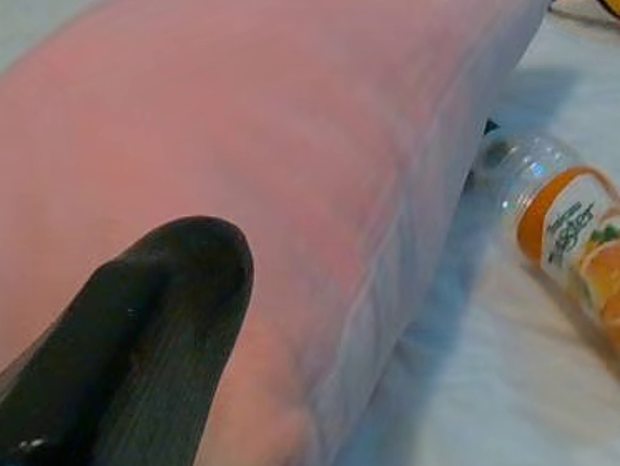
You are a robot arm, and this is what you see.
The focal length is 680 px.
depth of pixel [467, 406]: 28 centimetres
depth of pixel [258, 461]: 16 centimetres
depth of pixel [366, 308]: 21 centimetres
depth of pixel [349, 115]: 24 centimetres
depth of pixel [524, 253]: 32 centimetres
